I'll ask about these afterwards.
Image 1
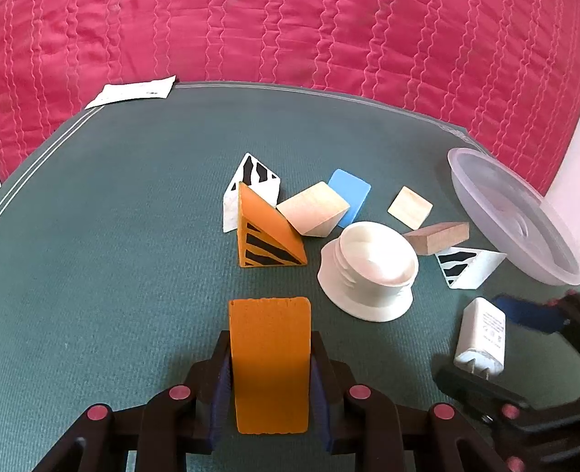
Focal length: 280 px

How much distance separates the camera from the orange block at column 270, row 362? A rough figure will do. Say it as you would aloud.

nine centimetres

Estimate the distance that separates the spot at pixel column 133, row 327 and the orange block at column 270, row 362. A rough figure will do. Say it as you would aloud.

eight centimetres

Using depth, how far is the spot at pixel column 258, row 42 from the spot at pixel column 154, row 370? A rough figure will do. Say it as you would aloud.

fifty-two centimetres

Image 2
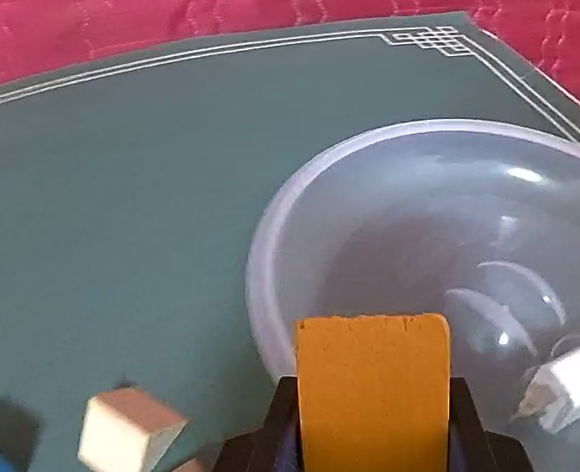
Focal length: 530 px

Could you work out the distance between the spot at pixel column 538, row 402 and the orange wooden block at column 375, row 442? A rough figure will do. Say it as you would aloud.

eleven centimetres

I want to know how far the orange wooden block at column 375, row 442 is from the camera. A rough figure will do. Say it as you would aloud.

ten centimetres

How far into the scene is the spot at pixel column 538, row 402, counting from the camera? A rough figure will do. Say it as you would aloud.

eighteen centimetres

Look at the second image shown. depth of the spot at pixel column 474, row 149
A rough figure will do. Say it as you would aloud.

twenty-eight centimetres

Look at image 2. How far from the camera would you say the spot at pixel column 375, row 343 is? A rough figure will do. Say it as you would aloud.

ten centimetres

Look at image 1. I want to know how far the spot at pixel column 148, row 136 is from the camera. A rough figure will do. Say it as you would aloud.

twenty-seven centimetres

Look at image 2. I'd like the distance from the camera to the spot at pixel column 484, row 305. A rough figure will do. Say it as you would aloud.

twenty-three centimetres

